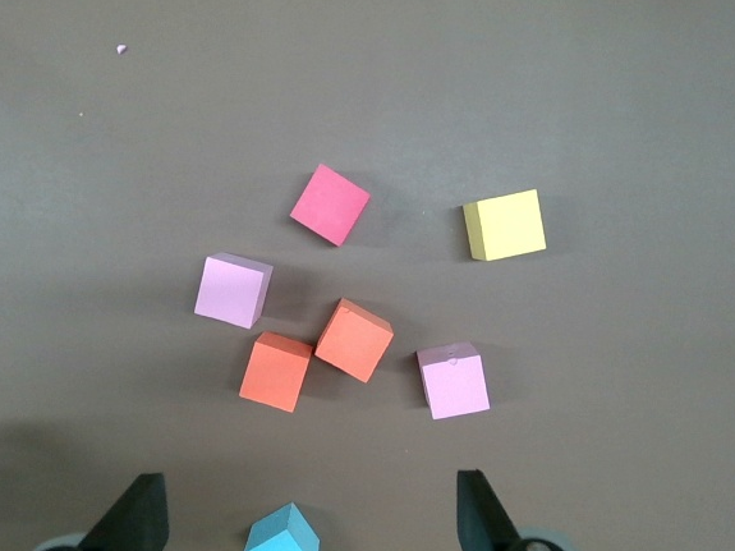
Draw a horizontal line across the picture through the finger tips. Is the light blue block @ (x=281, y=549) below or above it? below
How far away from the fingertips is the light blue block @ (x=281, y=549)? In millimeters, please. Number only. 438
